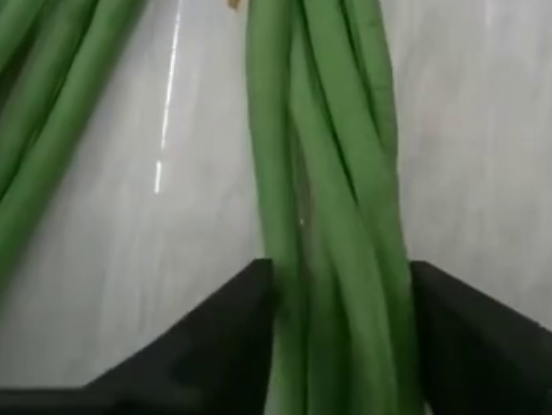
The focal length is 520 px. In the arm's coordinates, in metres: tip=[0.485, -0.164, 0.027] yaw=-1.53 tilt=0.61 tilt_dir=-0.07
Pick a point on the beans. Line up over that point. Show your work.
Beans: pixel (339, 318)
Going straight down, the gripper lands at: (342, 281)
Gap right in the image ≈ -0.001 m
Gap up in the image ≈ -0.007 m
Image right, in the arm's axes = (cos(yaw), sin(yaw)) = (cos(-1.53), sin(-1.53)) = (0.041, -0.999)
Image up, in the arm's axes = (-sin(yaw), cos(yaw)) = (0.999, 0.041)
Move = gap right · image right + gap up · image up = -0.001 · (0.041, -0.999) + (-0.007) · (0.999, 0.041) = (-0.007, 0.001) m
New position = tip + move = (0.485, -0.164) + (-0.007, 0.001) = (0.478, -0.163) m
Length of the move = √((-0.007)² + 0.001²) = 0.007 m
Lined up before moving (within 0.02 m)? 0.007 < 0.02, so yes
